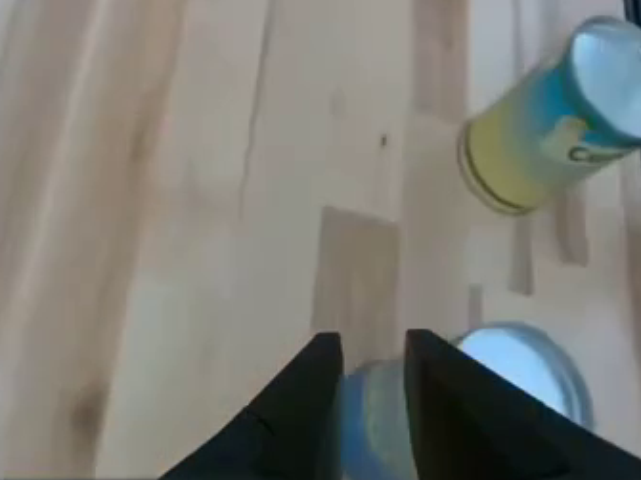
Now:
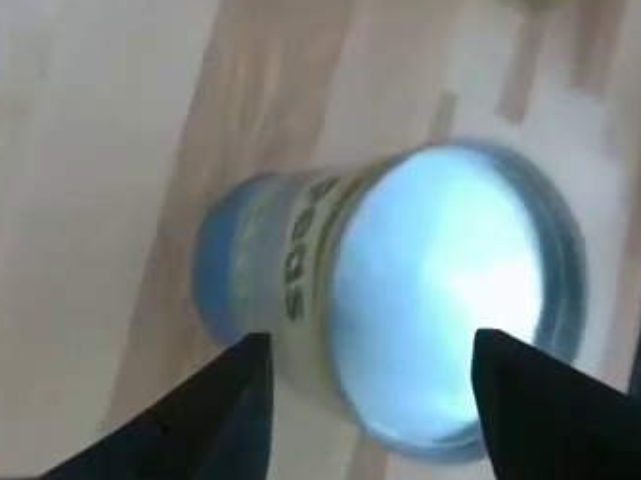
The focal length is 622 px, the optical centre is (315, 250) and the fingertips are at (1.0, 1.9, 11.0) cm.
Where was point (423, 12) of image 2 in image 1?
[445, 236]
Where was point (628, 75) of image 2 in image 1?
[600, 242]
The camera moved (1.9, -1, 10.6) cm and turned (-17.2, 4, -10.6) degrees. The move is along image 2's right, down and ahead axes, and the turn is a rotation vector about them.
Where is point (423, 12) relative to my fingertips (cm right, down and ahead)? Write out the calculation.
Same point in image 1: (445, 236)
Lens distortion: small
Corrected for the turn = (445, 236) rotated by (17.2, -4, 10.6) degrees = (423, 66)
Shift in y = 66 - 12 = 54 px
Pixels from centre = 66 - 250 = -184 px
Depth = (focal length × move down - pixels from centre × move ahead) / shift = (622 × (-1) - (-184) × 10.6) / 54 = (-622 - (-1950.4)) / 54 = 1328.4 / 54 = 24.6 cm
Right of the camera = (x - centre x) × depth / focal length = (423 - 315) × 24.6 / 622 = 4.3 cm
Down from the camera = (y - centre y) × depth / focal length = (12 - 250) × 24.6 / 622 = -9.4 cm
From the fingertips = (right, down, depth) - fingertips = (4.3, -9.4, 24.6) - (1.0, 1.9, 11.0) = (3.3, -11.3, 13.6) cm
Between the fingers? no
